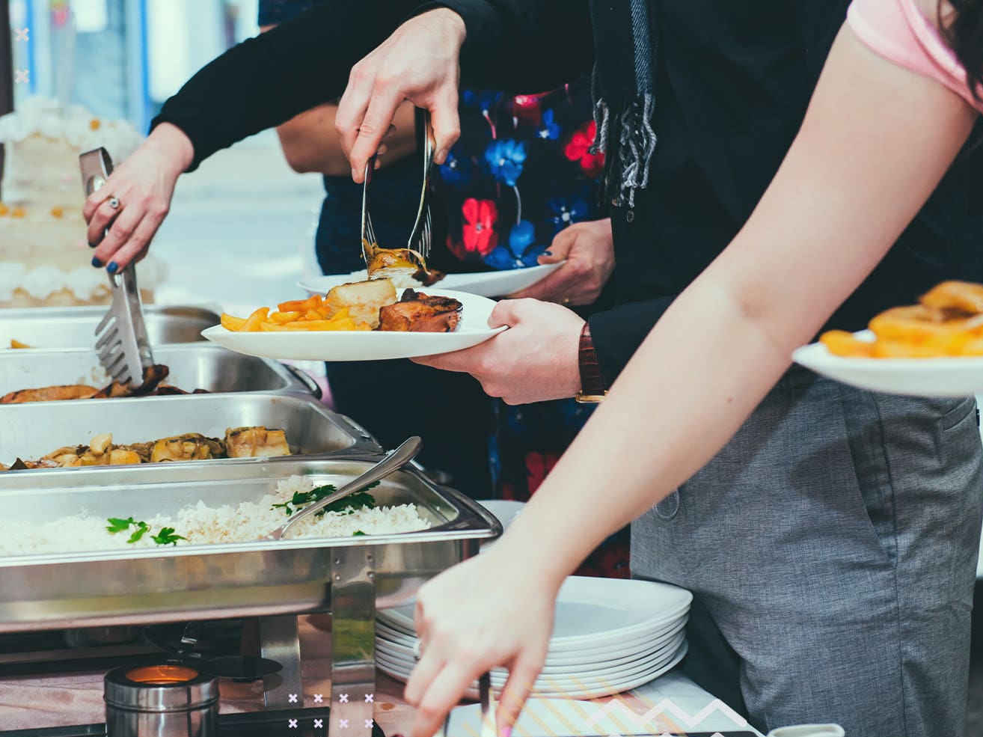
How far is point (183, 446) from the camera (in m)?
1.596
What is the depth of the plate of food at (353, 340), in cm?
123.7
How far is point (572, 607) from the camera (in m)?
1.326
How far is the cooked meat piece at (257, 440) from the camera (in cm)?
160.1
